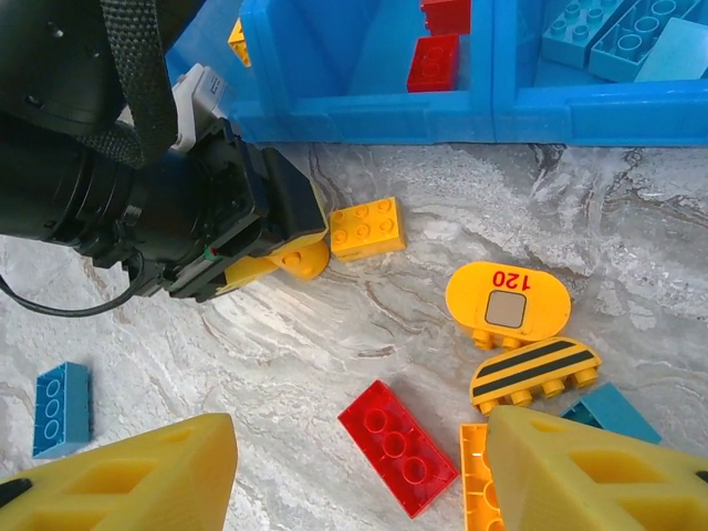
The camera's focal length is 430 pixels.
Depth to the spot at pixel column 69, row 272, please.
I'd say 41.5 centimetres.
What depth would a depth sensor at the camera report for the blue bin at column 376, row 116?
Close to 28.9 centimetres.
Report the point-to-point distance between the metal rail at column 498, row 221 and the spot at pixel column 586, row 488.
No metal rail in view, so I can't say.
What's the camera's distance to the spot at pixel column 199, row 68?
About 24.4 centimetres.
